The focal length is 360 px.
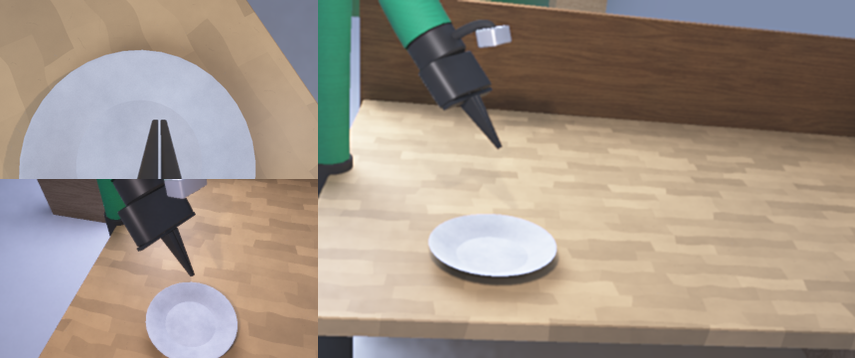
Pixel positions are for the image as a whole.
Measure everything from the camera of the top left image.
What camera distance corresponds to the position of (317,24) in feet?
3.60

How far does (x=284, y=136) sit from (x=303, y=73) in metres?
0.79

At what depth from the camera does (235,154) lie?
1.018 ft

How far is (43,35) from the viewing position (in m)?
0.35

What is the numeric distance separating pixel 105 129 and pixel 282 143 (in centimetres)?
16.5

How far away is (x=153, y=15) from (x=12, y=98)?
15.7cm

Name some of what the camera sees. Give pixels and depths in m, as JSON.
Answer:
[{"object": "plate", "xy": [113, 126], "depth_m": 0.325}]

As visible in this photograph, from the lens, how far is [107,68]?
0.32 meters

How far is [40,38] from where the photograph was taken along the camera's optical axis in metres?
0.35

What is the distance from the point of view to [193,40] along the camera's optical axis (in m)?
0.36

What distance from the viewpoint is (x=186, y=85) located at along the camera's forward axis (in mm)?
327

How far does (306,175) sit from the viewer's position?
32.6cm

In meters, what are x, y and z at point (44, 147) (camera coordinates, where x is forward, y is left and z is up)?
(0.305, 0.097, -0.050)

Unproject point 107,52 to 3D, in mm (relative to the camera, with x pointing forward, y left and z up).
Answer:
(348, 50, 36)
